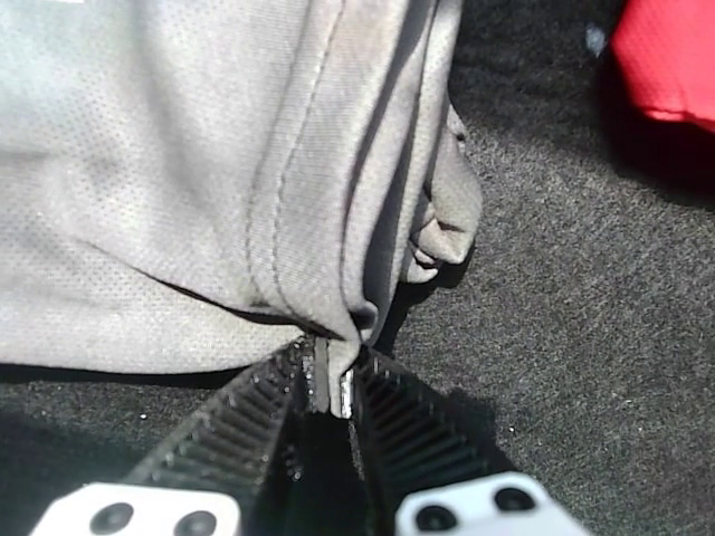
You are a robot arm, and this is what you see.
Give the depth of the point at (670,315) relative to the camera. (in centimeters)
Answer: 15.8
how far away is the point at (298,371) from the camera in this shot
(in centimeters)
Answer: 11.4
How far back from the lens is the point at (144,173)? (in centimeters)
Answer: 13.1
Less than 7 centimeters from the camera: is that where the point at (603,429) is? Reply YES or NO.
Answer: NO
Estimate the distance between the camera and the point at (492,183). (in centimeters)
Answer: 14.7
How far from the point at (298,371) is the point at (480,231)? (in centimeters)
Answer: 7.0
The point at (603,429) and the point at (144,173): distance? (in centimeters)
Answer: 16.0
